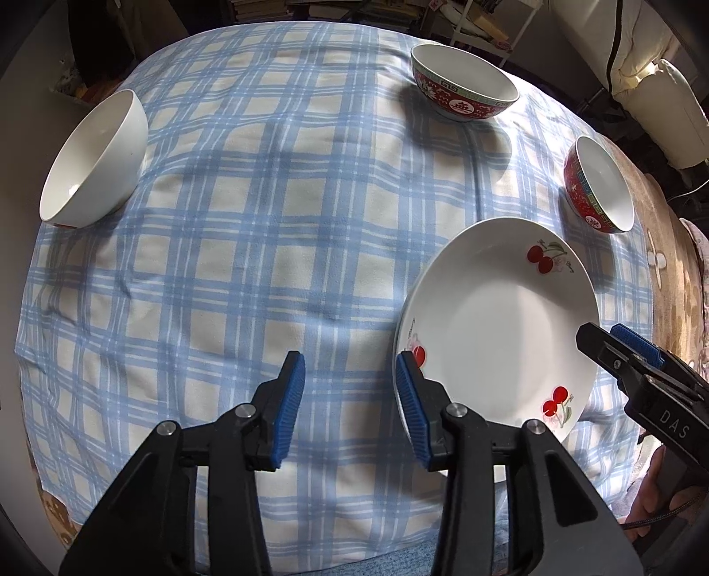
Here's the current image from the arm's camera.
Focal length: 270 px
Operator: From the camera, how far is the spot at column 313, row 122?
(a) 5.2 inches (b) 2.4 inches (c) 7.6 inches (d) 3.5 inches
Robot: (c) 7.6 inches
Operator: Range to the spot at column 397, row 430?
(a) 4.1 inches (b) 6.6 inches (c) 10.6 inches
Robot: (b) 6.6 inches
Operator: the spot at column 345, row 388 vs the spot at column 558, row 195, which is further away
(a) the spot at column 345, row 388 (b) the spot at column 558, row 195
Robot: (b) the spot at column 558, row 195
